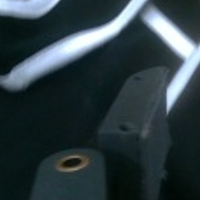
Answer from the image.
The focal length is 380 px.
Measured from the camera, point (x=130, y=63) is 199 mm away.
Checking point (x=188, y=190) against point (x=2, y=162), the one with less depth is point (x=188, y=190).
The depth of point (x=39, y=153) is 190 mm.
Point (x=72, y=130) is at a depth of 191 mm.
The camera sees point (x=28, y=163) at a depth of 189 mm.
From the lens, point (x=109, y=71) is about 200 mm away.
